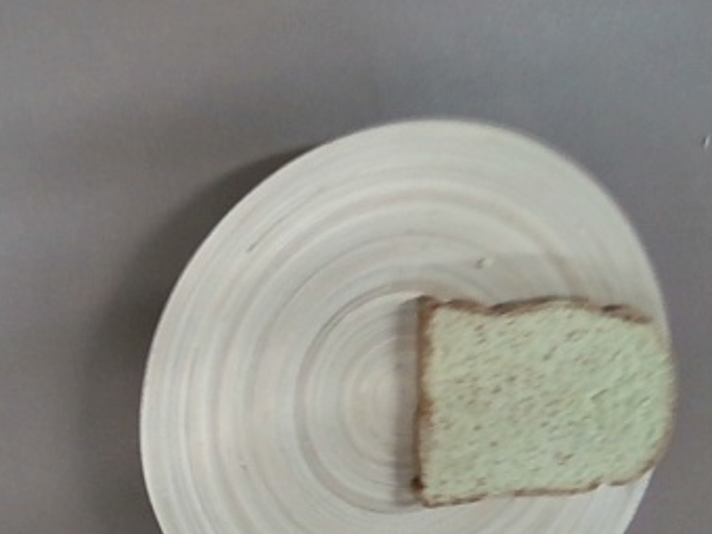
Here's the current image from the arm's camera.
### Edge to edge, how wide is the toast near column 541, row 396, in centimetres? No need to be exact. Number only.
15

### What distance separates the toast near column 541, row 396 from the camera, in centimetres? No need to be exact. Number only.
44

